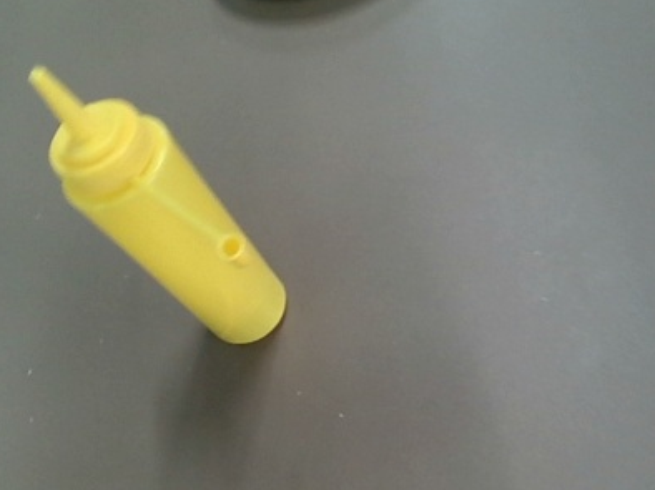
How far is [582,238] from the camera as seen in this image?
336 millimetres

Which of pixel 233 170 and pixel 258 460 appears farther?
pixel 233 170

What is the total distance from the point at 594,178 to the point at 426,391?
15.4 centimetres

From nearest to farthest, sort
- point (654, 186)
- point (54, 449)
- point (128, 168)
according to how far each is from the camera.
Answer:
point (128, 168), point (654, 186), point (54, 449)

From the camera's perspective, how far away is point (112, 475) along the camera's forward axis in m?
0.344

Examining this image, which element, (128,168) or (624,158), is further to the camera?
(624,158)

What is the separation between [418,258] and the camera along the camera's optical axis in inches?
14.12

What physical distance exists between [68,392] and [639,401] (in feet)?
1.026

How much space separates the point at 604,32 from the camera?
40.7cm

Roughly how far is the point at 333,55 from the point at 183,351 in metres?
0.233

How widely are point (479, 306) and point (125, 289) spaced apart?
8.64 inches

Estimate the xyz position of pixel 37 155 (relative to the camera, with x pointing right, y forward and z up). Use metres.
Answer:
(-0.215, 0.506, 0.066)

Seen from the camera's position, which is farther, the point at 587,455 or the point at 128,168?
the point at 587,455

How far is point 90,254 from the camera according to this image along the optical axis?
1.430ft

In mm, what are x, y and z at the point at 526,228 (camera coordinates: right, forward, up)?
(109, 349, 9)

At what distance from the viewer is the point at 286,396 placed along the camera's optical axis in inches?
13.24

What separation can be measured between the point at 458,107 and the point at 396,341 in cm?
16.3

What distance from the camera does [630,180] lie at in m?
0.346

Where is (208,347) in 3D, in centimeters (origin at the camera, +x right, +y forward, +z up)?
(-6.7, 36.9, -5.9)

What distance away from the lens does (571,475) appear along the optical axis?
27.4 centimetres

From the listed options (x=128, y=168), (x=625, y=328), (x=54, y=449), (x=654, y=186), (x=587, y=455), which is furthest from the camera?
(x=54, y=449)

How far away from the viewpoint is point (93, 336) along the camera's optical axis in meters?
0.399

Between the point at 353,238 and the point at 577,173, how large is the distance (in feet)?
0.437
